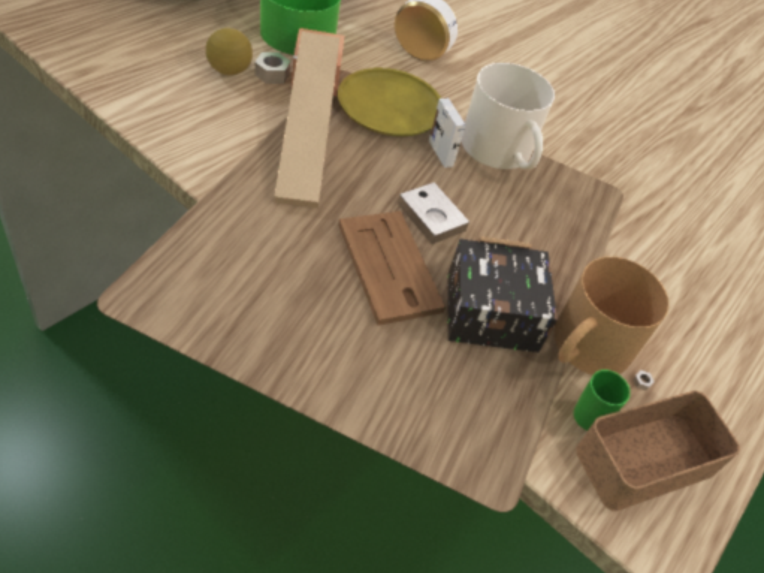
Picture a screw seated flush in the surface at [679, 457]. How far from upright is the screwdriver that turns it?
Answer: 0 degrees.
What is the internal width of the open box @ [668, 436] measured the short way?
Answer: 2.4 in.
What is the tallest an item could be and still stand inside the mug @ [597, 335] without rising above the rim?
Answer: 3.0 in.
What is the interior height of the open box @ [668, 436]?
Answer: 1.7 in.
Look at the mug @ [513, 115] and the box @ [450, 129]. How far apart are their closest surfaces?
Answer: 1.1 in.
